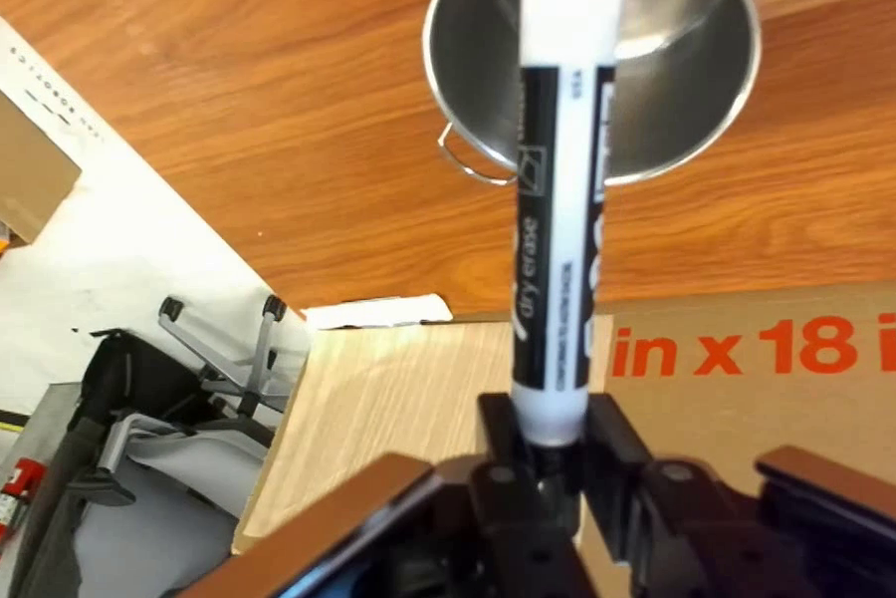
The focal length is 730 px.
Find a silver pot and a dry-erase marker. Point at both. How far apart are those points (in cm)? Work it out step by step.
Silver pot: pixel (688, 51), depth ≈ 25.6 cm
Dry-erase marker: pixel (568, 33), depth ≈ 12.2 cm
Gap in the image plane ≈ 8.6 cm
Depth gap = 25.6 - 12.2 = 13.4 cm
Total distance = sqrt(gap in the image plane^2 + depth gap^2) = sqrt(8.6^2 + 13.4^2) = 15.9 cm
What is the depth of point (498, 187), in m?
0.364
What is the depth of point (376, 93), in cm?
33.3
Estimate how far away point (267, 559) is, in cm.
10.5
